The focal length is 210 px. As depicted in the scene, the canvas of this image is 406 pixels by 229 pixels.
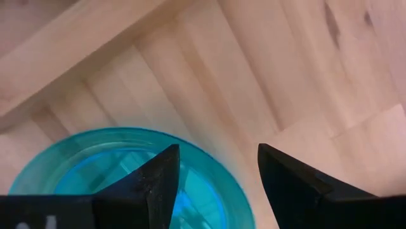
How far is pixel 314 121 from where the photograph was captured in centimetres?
13.4

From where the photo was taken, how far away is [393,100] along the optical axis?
0.435 ft

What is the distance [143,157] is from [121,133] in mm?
20

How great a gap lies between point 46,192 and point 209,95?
12.5 cm

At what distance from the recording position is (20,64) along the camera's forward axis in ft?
0.310

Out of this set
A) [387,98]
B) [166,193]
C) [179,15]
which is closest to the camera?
[166,193]

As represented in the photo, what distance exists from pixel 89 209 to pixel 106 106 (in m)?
0.096

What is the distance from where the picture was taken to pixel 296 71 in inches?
4.93

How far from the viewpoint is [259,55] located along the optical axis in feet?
0.398

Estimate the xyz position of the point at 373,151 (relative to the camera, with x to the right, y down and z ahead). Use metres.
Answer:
(0.119, 0.025, 0.141)

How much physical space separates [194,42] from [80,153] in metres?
0.099

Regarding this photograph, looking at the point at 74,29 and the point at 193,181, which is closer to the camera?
the point at 74,29

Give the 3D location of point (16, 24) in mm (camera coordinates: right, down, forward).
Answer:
(-95, -46, 105)

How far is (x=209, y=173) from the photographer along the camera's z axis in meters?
0.133

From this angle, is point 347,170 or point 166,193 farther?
point 347,170

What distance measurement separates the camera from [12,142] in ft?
0.411

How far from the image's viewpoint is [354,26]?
120 mm
